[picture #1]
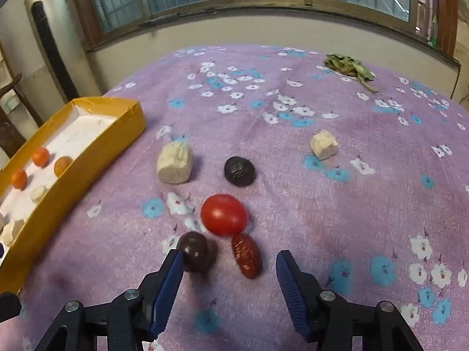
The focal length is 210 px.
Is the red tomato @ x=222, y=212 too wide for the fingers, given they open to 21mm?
yes
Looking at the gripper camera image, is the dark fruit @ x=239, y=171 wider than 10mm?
yes
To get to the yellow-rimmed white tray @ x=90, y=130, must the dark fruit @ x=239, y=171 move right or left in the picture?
left
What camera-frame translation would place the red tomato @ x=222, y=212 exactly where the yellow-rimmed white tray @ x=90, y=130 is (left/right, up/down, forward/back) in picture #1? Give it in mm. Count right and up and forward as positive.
(-222, 122, 148)
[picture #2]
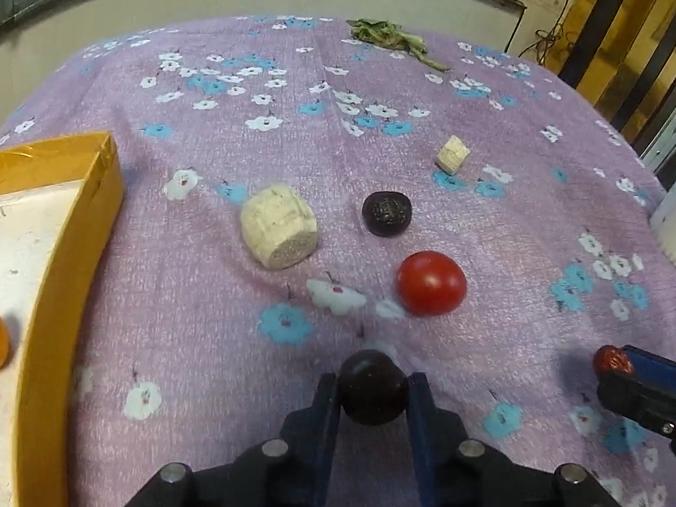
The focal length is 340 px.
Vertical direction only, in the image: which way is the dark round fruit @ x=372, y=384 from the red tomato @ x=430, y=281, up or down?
down
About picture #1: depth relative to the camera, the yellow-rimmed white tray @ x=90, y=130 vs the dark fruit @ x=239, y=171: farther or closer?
farther
